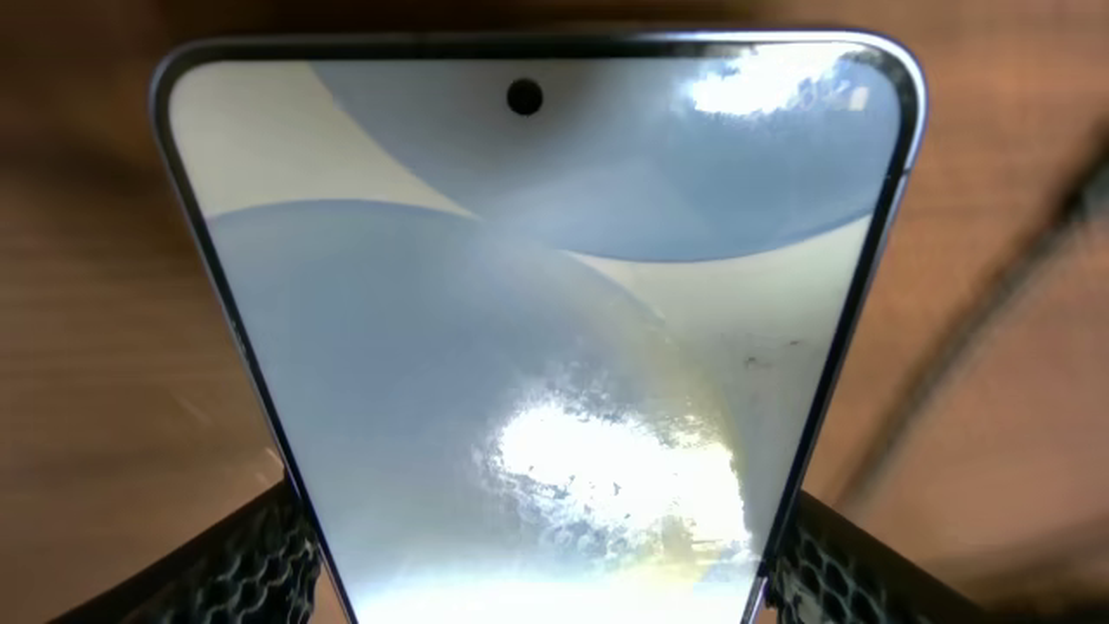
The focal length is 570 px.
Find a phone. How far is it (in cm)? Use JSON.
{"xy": [541, 231], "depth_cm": 6.3}
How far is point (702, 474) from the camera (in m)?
0.081
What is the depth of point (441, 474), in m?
0.082
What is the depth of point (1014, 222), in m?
0.106
